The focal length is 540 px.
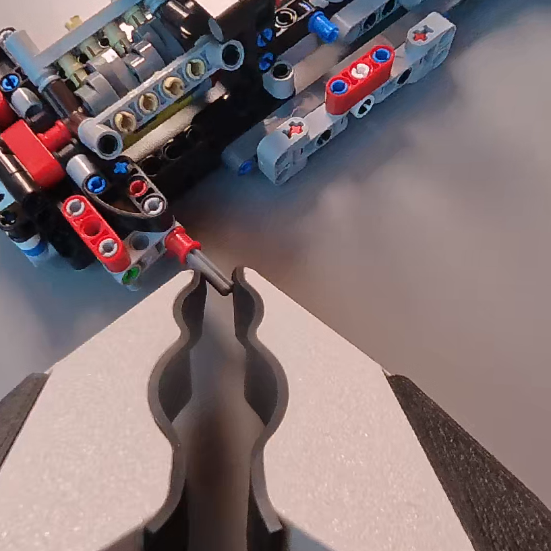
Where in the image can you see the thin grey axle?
[208,270]

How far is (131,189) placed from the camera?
0.476 ft

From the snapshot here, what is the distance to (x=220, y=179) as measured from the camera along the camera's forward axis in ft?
0.580

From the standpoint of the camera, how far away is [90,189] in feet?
0.465

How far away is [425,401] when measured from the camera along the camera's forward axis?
0.092 m

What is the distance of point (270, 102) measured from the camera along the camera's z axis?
0.560 feet

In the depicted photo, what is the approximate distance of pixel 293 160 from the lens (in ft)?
0.556

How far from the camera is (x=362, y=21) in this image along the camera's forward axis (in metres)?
0.174

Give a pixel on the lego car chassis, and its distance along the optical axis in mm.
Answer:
[274,42], 160 mm
